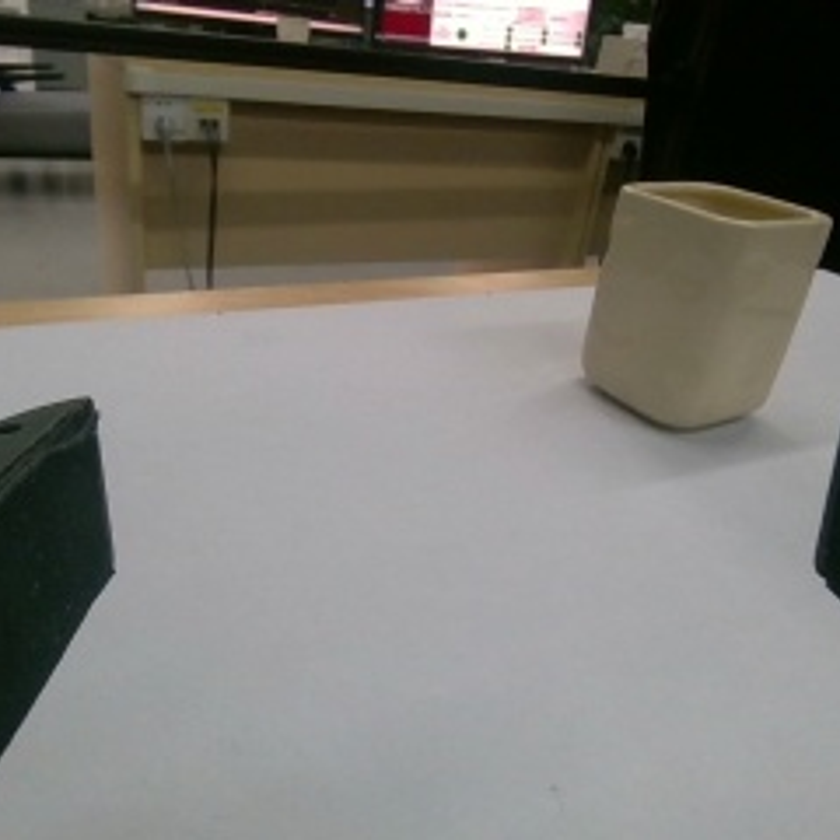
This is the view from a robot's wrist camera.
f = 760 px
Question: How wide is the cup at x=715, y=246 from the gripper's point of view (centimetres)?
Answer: 9.5

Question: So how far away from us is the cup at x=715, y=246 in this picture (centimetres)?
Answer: 33.8

